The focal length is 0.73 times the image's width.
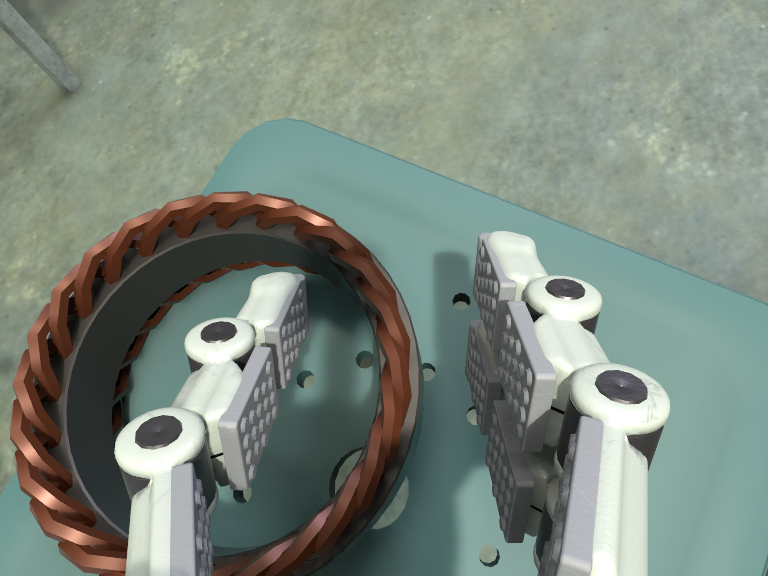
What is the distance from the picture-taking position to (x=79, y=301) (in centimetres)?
17.8

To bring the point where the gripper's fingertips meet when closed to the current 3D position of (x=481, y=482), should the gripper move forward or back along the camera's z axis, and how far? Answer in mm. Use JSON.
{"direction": "forward", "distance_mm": 46}

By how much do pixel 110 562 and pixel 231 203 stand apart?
0.105 meters

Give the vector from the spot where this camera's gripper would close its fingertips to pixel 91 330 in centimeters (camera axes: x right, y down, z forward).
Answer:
(-9.6, 0.5, 3.8)

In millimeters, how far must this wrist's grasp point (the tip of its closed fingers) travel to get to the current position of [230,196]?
70

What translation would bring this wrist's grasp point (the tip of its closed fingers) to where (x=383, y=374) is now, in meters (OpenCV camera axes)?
(-0.001, 0.015, 0.011)

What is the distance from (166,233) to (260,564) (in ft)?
0.356

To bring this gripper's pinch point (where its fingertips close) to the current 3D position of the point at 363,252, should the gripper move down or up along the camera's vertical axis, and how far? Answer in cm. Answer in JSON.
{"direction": "up", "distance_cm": 1.9}

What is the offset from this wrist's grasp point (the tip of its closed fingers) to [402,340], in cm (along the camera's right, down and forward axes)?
(0.4, 0.6, 1.2)

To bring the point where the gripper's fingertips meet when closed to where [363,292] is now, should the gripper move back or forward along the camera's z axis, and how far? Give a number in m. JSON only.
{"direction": "forward", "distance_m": 0.018}

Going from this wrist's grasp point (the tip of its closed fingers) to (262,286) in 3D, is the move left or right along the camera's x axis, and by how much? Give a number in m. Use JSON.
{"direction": "left", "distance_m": 0.031}

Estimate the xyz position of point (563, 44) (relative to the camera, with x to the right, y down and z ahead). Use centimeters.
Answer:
(26.3, -35.7, 82.8)

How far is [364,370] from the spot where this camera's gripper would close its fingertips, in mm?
68

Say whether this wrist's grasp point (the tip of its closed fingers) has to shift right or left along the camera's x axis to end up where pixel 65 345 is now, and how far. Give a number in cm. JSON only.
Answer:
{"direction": "left", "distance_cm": 10.0}

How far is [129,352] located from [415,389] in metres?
0.114

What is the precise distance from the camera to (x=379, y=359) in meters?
0.168

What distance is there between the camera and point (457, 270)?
218 millimetres

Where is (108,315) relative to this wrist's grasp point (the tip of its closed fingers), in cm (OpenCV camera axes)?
(-9.3, 0.1, 4.3)

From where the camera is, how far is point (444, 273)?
0.218 metres

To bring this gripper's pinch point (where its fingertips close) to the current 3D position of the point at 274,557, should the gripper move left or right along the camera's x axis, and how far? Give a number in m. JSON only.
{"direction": "left", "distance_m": 0.029}
